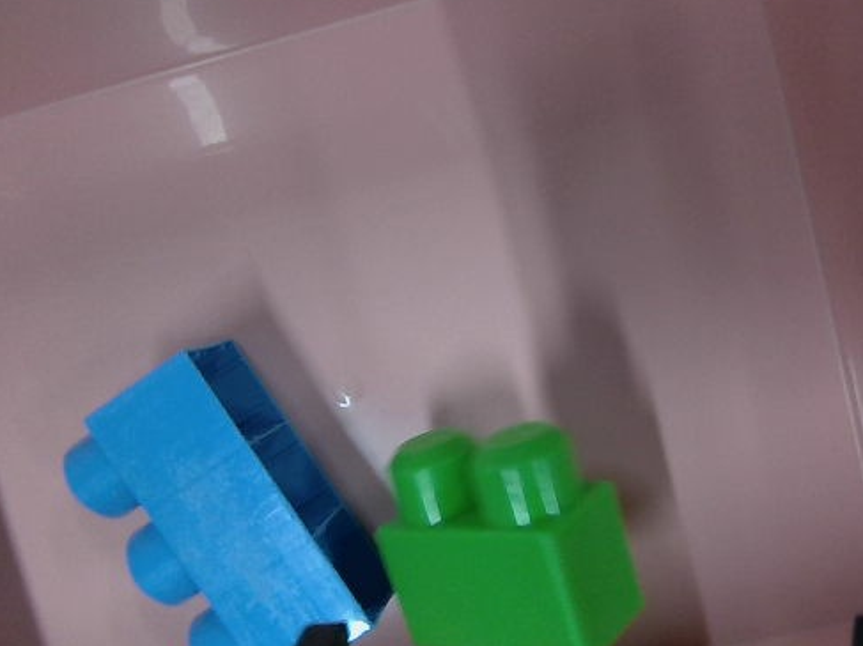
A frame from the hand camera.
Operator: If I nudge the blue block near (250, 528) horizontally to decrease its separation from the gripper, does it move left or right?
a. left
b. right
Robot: b. right
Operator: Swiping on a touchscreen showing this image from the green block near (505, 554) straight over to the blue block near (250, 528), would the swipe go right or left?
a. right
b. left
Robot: b. left
